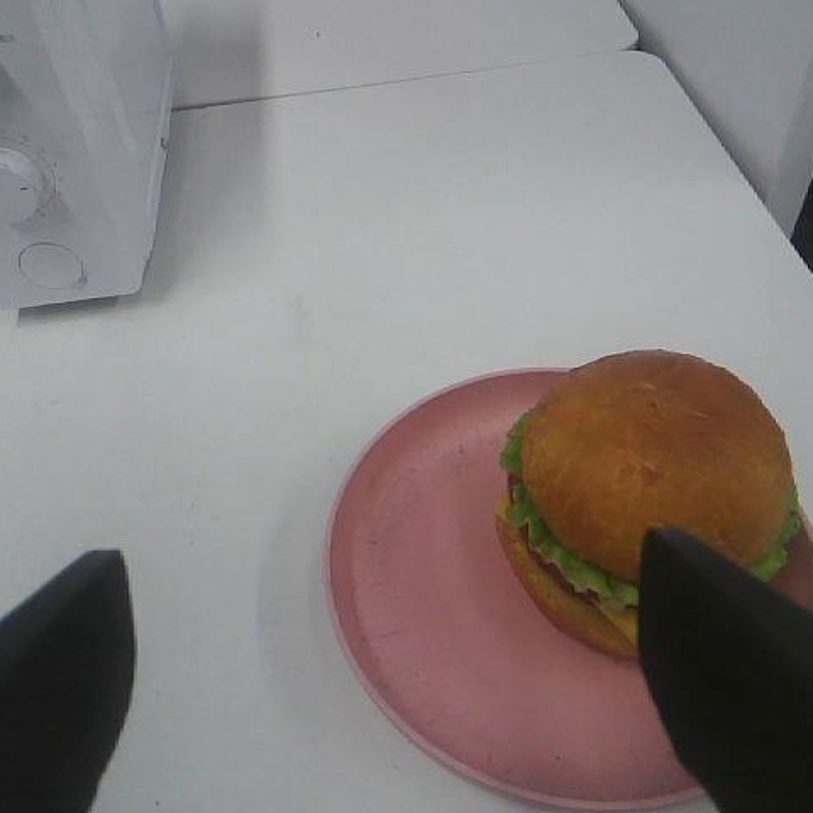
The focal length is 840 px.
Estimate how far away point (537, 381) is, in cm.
43.9
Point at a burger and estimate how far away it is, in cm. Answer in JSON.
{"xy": [649, 493], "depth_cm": 31.1}
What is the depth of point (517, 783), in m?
0.327
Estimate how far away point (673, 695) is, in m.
0.106
